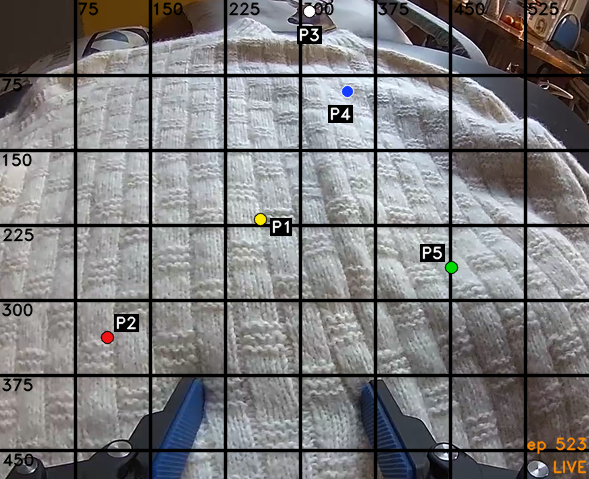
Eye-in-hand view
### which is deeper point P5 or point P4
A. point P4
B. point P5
A.

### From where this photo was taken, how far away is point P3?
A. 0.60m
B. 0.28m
A.

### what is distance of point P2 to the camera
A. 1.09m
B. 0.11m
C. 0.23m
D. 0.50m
B.

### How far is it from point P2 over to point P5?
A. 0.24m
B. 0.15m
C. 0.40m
B.

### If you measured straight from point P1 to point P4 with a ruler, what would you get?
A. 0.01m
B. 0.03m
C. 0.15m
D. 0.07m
C.

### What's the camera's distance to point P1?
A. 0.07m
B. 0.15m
B.

